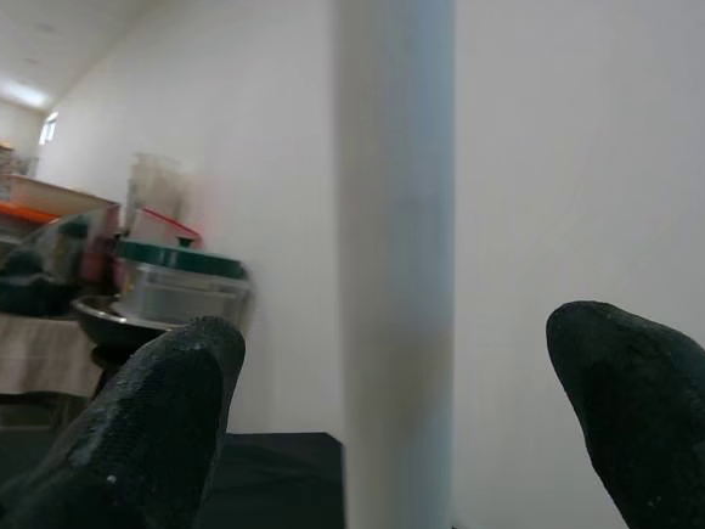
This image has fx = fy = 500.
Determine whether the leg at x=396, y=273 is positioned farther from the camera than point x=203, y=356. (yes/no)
yes
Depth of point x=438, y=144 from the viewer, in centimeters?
10.0 cm
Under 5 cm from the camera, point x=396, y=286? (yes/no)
no
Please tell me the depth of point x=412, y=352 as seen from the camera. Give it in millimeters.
105 mm
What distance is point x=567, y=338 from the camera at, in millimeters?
92 mm
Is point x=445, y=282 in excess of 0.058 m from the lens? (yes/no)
yes
